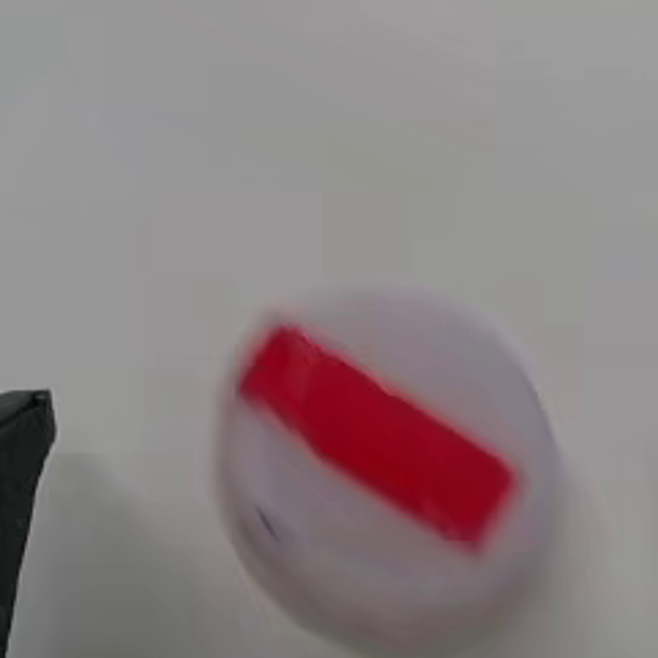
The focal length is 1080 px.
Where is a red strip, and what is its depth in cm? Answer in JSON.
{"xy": [361, 424], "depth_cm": 10.8}
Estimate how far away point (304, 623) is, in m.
0.11
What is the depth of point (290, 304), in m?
0.12
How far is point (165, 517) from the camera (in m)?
0.11
